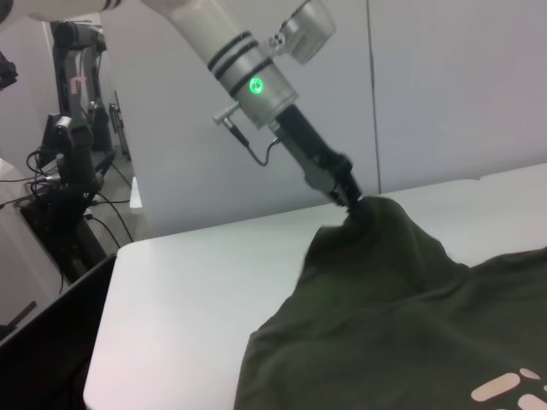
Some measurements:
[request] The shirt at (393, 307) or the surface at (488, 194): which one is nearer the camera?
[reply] Should be the shirt at (393, 307).
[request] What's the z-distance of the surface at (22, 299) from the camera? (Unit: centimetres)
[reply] Its depth is about 165.5 centimetres.
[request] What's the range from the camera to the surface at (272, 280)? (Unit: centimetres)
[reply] 61.7 centimetres or so.
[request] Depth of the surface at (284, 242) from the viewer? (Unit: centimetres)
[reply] It's about 73.4 centimetres away.
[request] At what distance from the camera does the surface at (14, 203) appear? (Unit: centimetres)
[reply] That's 158.6 centimetres.
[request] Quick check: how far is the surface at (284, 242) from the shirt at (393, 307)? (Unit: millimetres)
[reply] 254 millimetres or so.
